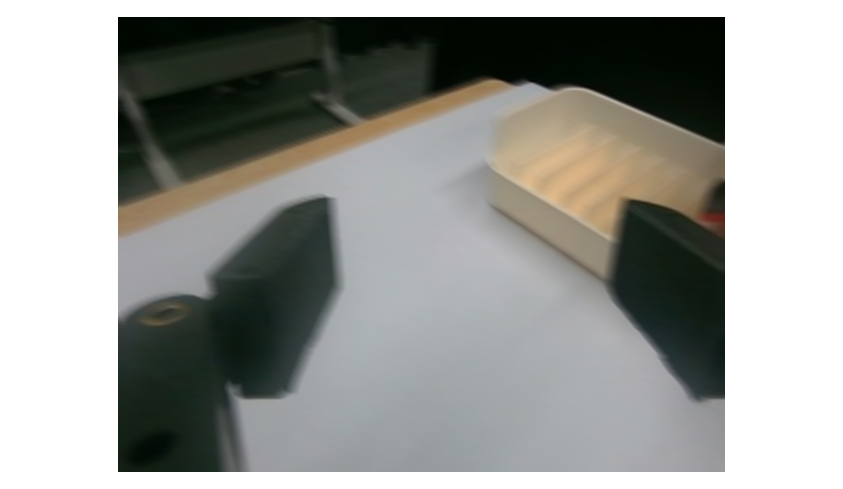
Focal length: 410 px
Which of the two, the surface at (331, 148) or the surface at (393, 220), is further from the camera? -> The surface at (331, 148).
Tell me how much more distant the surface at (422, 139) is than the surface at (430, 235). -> 13.3cm.
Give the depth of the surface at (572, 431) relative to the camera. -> 26.1cm.
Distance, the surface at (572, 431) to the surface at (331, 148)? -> 41.8cm.
